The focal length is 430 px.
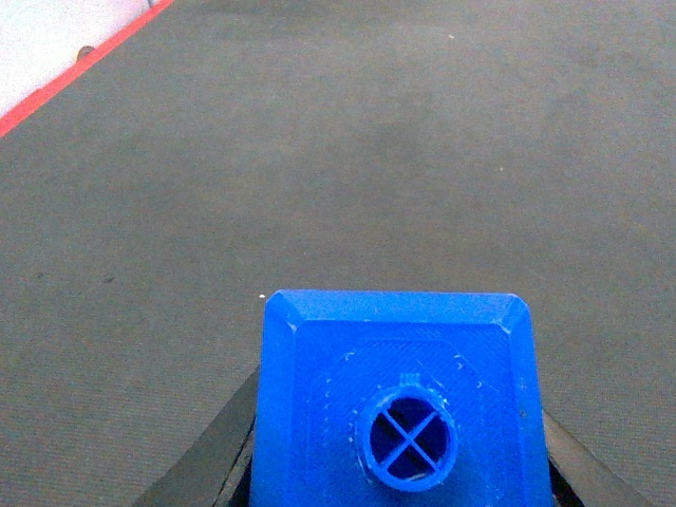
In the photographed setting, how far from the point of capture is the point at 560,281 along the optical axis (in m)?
0.358

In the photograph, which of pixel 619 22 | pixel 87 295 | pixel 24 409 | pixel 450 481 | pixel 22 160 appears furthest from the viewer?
pixel 619 22

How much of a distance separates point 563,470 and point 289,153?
1.588ft

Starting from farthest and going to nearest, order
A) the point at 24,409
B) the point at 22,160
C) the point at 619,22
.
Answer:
the point at 619,22, the point at 22,160, the point at 24,409

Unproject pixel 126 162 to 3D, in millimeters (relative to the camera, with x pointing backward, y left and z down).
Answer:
(-508, 263, -121)

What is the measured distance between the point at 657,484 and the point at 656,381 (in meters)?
0.071

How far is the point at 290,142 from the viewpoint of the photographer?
1.728 feet

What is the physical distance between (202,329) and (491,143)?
39.1 cm

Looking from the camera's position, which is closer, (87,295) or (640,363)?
(640,363)

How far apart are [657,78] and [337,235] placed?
0.565 m

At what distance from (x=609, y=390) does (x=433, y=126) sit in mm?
371

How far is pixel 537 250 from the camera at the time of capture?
0.382m

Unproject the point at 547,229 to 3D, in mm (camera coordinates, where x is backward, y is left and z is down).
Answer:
(-402, -191, -32)

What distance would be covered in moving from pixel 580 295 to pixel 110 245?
424 mm

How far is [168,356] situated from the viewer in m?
0.320

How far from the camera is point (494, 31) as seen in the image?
2.542 feet

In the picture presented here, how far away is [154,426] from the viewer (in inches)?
11.16

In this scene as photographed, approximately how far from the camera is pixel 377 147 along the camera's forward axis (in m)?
0.512

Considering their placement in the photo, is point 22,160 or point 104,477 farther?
point 22,160

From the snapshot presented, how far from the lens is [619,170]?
18.33 inches

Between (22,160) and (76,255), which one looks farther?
(22,160)

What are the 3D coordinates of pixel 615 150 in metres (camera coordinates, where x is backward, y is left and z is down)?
(-0.493, -0.313, -0.132)

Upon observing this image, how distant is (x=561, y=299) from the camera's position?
0.344 meters
